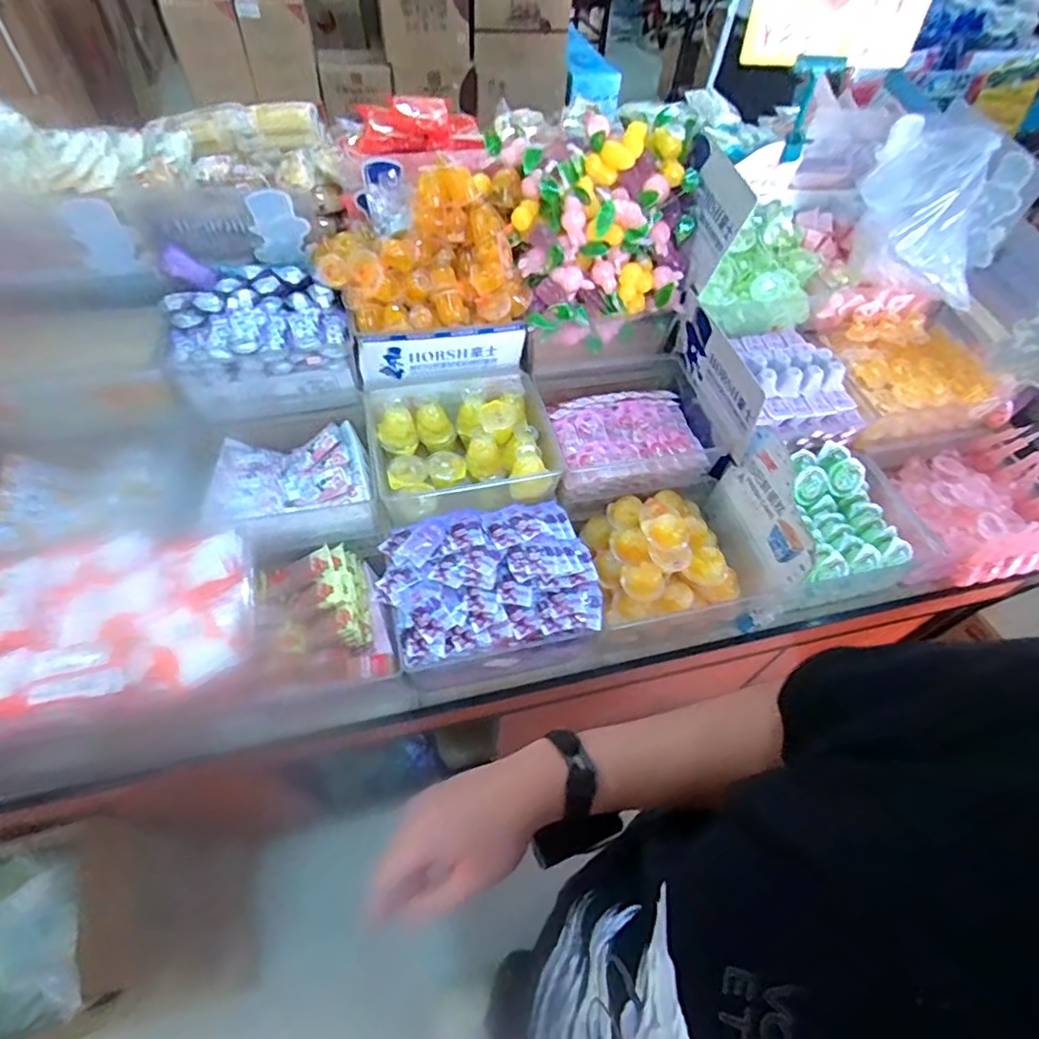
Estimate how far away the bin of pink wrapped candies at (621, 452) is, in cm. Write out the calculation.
Edges: (560, 497), (710, 461)
Actual size: about 29.7 cm
Apparent size = sqrt((710 - 560)^2 + (497 - 461)^2) = 154 px
Focal length: about 570 px
Distance = focal length * actual size / apparent size = 570 * 29.7 / 154 = 109.9 cm
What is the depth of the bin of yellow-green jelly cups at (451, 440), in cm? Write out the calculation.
Edges: (371, 461), (552, 429)
Actual size: about 32.7 cm
Apparent size = sqrt((552 - 371)^2 + (461 - 429)^2) = 184 px
Distance = focal length * actual size / apparent size = 570 * 32.7 / 184 = 101.3 cm
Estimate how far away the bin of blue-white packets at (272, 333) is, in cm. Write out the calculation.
Edges: (167, 342), (351, 342)
Actual size: about 31.5 cm
Apparent size = 351 - 167 = 184 px
Distance = focal length * actual size / apparent size = 570 * 31.5 / 184 = 97.6 cm
